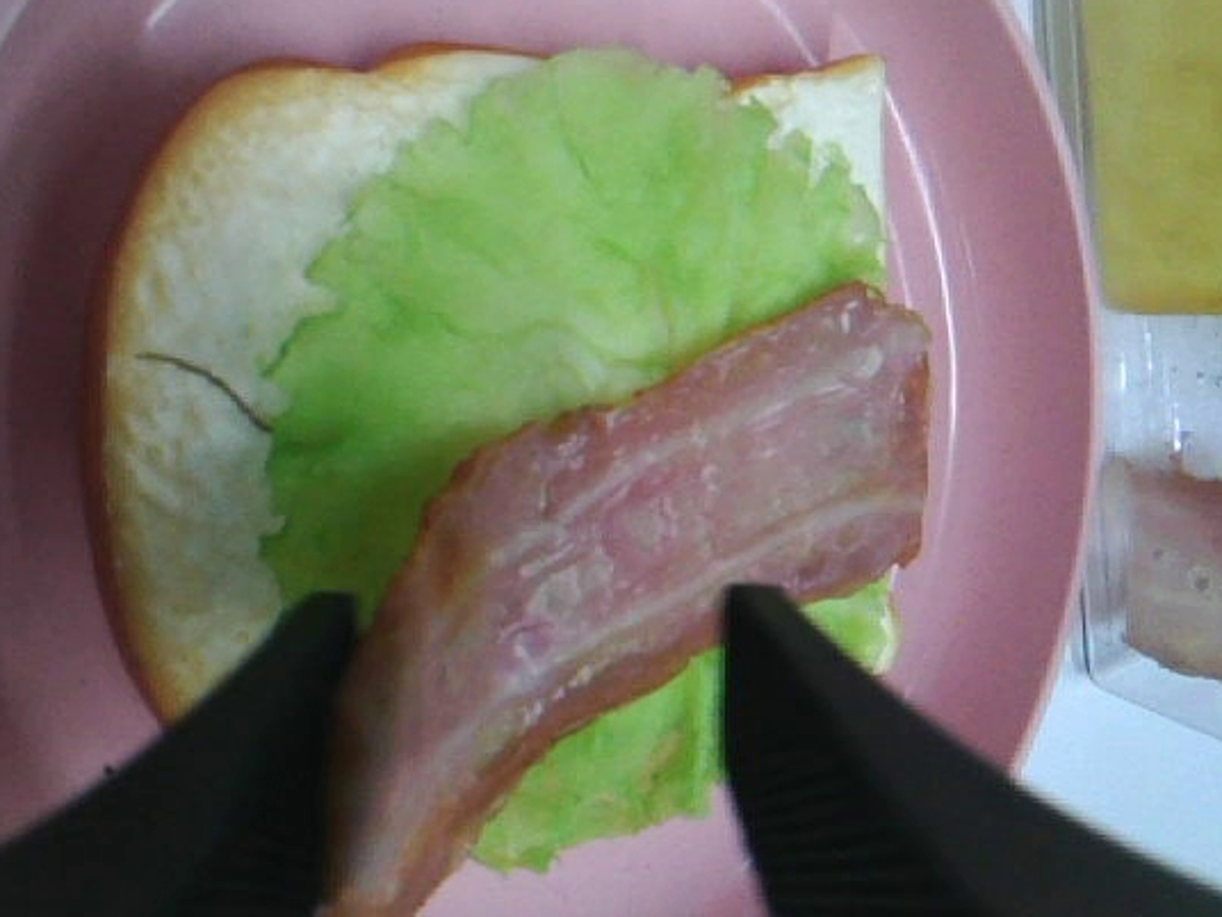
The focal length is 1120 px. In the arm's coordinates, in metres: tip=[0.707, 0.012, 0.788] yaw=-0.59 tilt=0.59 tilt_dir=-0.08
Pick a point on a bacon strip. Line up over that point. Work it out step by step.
Bacon strip: pixel (577, 550)
Spot straight below the gripper: (481, 638)
Offset right in the image ≈ 0.019 m
Offset up in the image ≈ 0.006 m
Image right, in the arm's axes = (cos(yaw), sin(yaw)) = (cos(-0.59), sin(-0.59)) = (0.831, -0.556)
Image up, in the arm's axes = (-sin(yaw), cos(yaw)) = (0.556, 0.831)
Move = offset right · image right + offset up · image up = 0.019 · (0.831, -0.556) + 0.006 · (0.556, 0.831) = (0.019, -0.006) m
Target = tip + move = (0.707, 0.012) + (0.019, -0.006) = (0.726, 0.006) m
Length of the move = √(0.019² + (-0.006)²) = 0.01992 m
Lined up to begin with (within 0.02 m)? 0.01992 < 0.02, so yes
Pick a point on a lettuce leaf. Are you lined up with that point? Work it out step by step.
Lettuce leaf: pixel (557, 247)
Spot straight below the gripper: (481, 638)
Offset right in the image ≈ 0.023 m
Offset up in the image ≈ 0.047 m
Image right, in the arm's axes = (cos(yaw), sin(yaw)) = (cos(-0.59), sin(-0.59)) = (0.831, -0.556)
Image up, in the arm's axes = (-sin(yaw), cos(yaw)) = (0.556, 0.831)
Move = offset right · image right + offset up · image up = 0.023 · (0.831, -0.556) + 0.047 · (0.556, 0.831) = (0.045, 0.026) m
Target = tip + move = (0.707, 0.012) + (0.045, 0.026) = (0.752, 0.038) m
Length of the move = √(0.045² + 0.026²) = 0.052 m
Lined up (within 0.02 m)? 0.052 ≥ 0.02, so no
